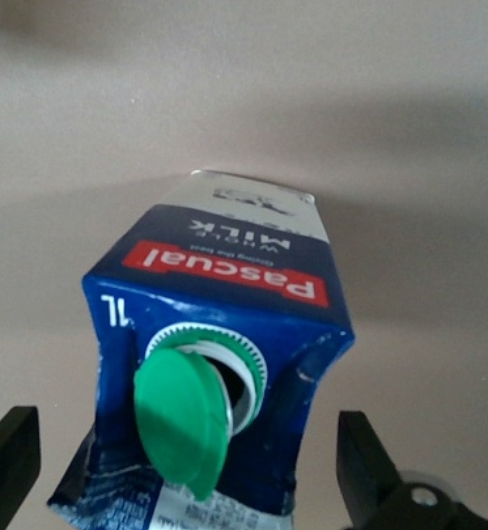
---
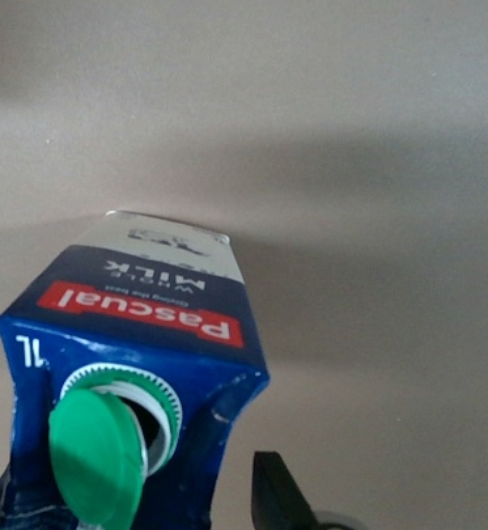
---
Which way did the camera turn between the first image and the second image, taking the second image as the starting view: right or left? left
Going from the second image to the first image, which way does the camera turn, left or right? left
